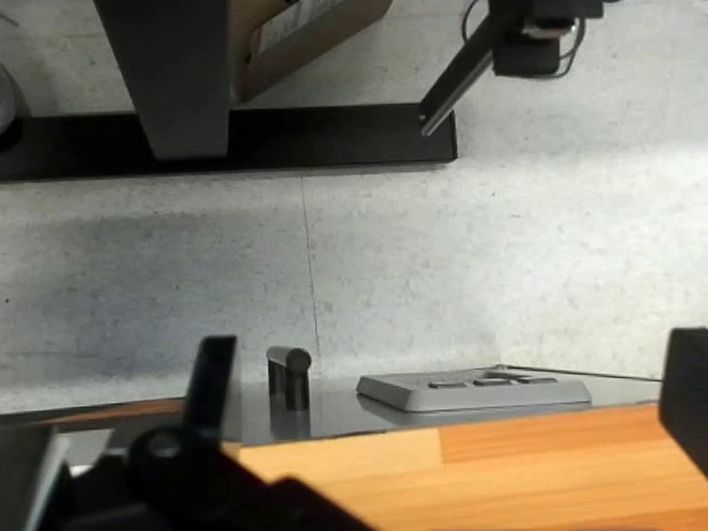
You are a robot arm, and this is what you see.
Distance from camera to the spot at <44, 29> minus distance to the table at <553, 469>: what is it, in cm? A rough figure will do.
57 cm
What's the extra depth of the spot at <229, 425> beyond the spot at <37, 515>, in cm? A rough figure will do.
4 cm
Is the separation between the spot at <413, 357> and the camera under 65 cm? Reply YES or NO.
NO
in the picture how much farther away the spot at <631, 218> is than the spot at <92, 522>
Measure in cm. A rough figure will do.
90 cm
What's the distance from my viewpoint to the spot at <601, 470>, in cm? A rough figure will do.
36 cm
